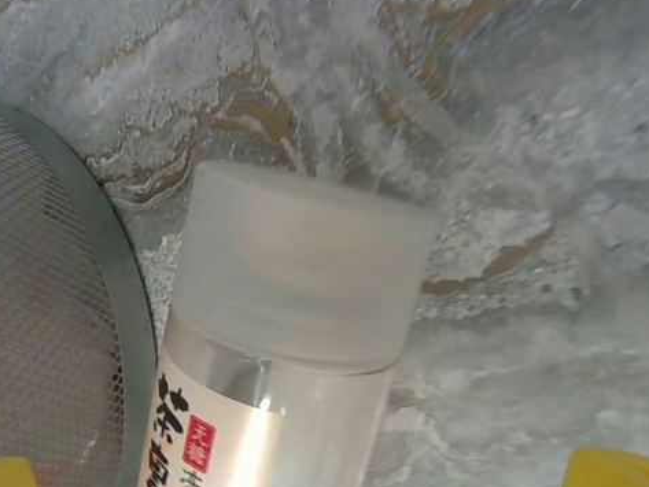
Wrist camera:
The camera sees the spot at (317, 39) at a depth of 15.7 centimetres.
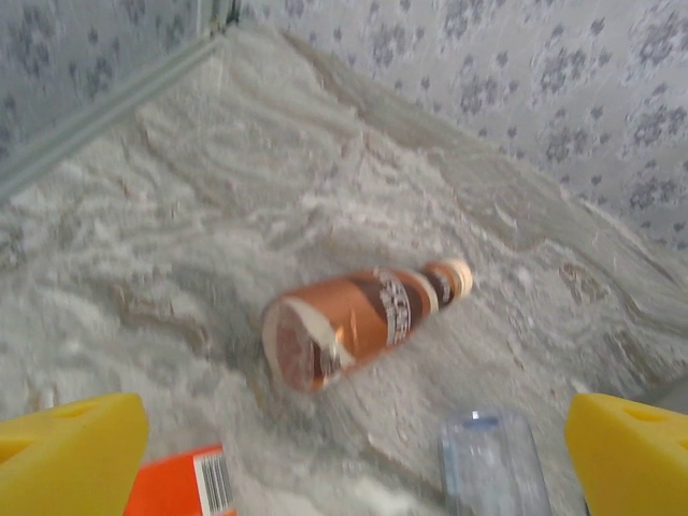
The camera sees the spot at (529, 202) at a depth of 45.3 centimetres.
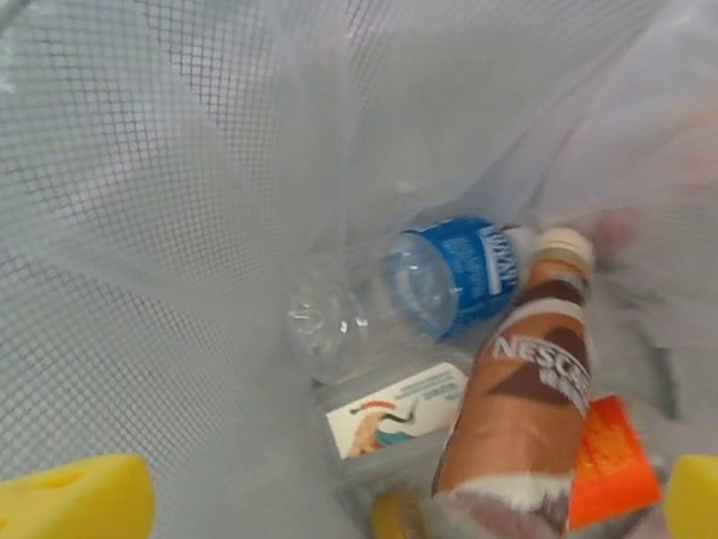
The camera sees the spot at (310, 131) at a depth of 23.4 centimetres.
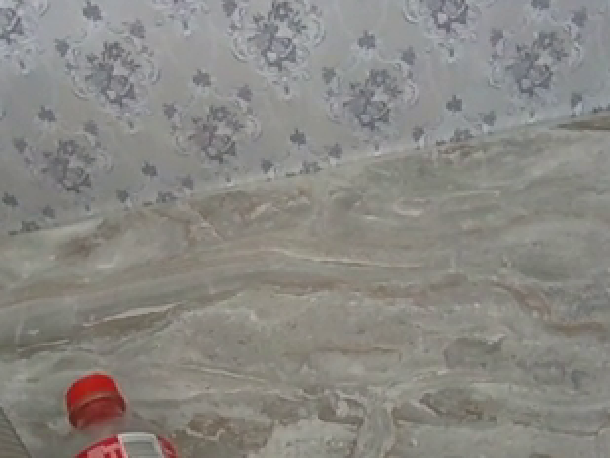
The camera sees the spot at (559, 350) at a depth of 43.0 centimetres.
